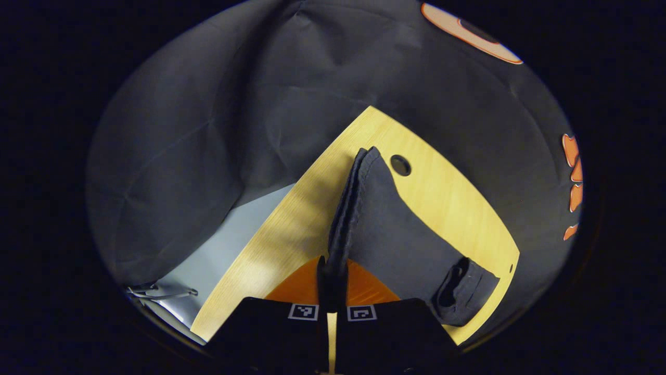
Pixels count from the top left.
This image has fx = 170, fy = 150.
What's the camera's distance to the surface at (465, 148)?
350 mm

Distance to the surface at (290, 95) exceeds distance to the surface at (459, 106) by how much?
177 mm

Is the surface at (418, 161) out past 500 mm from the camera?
no

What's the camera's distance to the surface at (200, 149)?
350 mm

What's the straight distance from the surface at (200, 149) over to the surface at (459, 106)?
718 mm

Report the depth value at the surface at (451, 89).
260 mm

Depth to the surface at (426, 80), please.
289 mm

